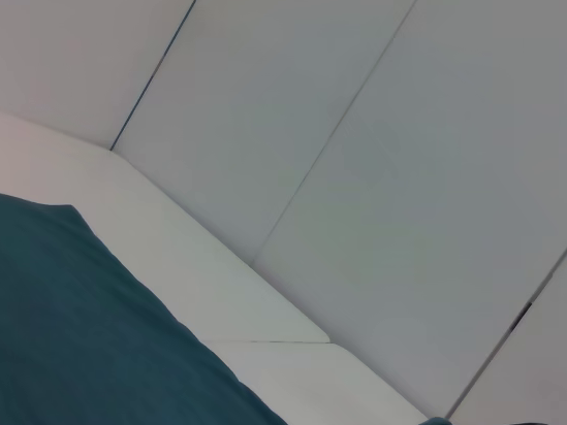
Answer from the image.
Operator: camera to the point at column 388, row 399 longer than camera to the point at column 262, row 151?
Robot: no
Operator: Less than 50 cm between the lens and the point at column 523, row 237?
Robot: no
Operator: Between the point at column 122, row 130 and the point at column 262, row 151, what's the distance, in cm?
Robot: 31.5
